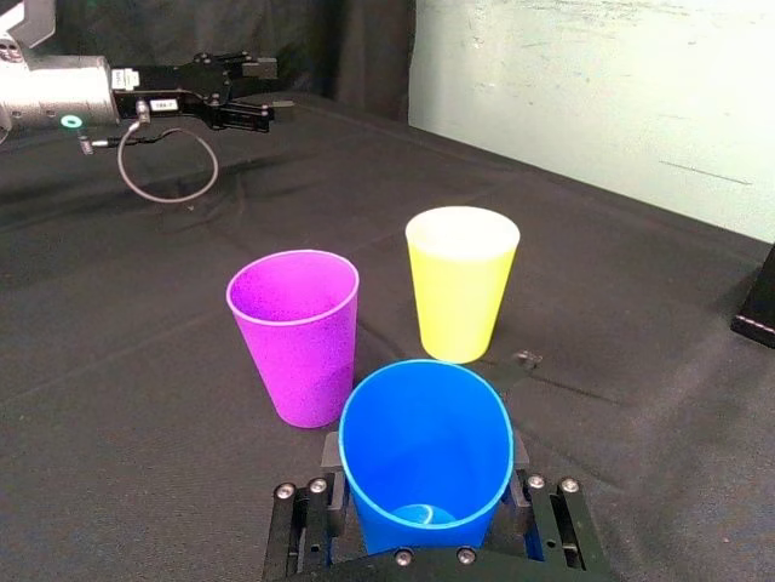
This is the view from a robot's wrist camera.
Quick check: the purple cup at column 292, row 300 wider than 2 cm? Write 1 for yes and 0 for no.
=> 1
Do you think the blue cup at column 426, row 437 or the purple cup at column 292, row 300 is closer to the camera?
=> Between the blue cup at column 426, row 437 and the purple cup at column 292, row 300, the one that comes first in depth is the blue cup.
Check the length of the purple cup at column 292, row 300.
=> Taking its longest dimension, the purple cup at column 292, row 300 measures about 3.6 in.
